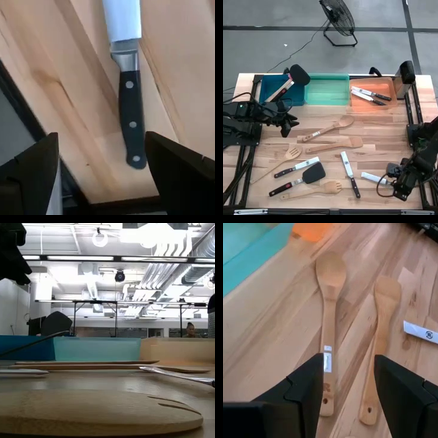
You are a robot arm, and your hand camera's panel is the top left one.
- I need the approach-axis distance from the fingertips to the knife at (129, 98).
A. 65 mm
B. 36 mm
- A
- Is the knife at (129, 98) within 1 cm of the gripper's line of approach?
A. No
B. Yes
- A
